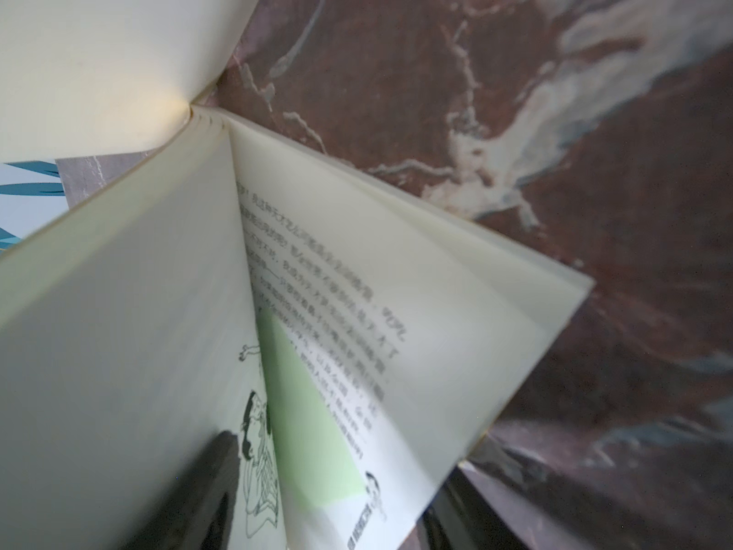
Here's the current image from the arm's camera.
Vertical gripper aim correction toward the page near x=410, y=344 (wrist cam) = up
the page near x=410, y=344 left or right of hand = right
